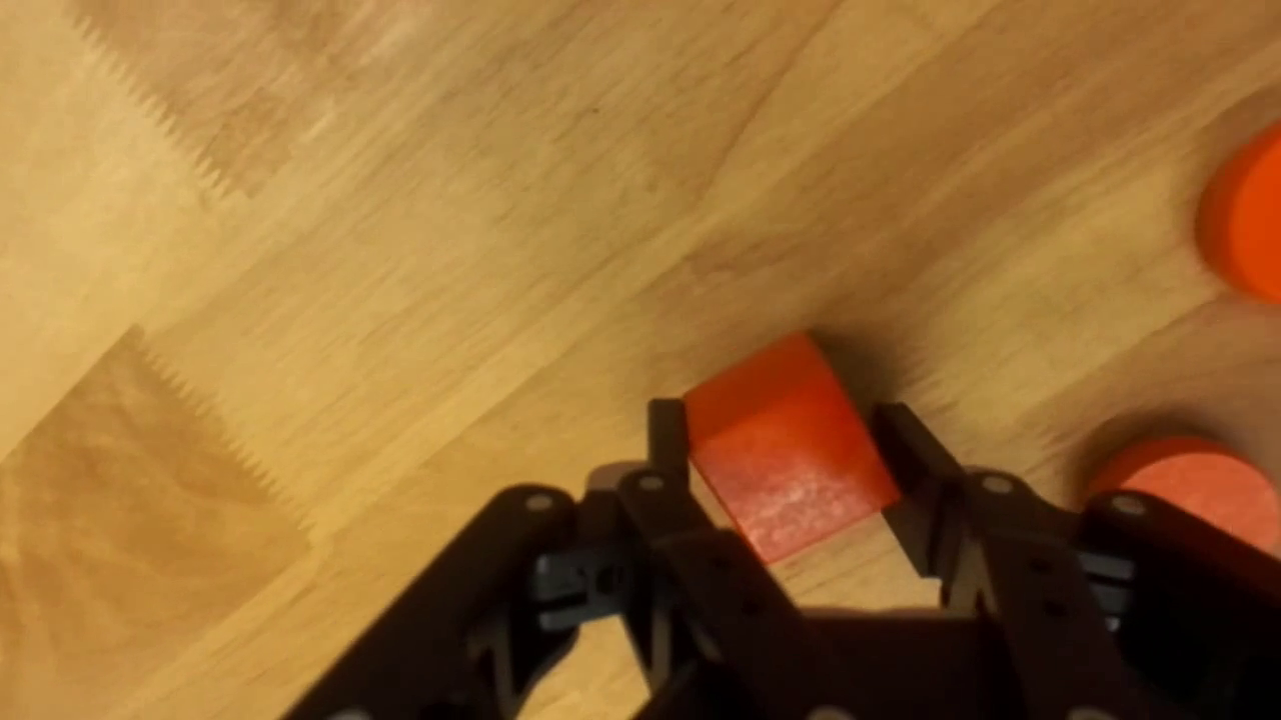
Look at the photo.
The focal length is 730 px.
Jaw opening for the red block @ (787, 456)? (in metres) about 0.03 metres
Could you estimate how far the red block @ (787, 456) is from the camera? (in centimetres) about 15 centimetres
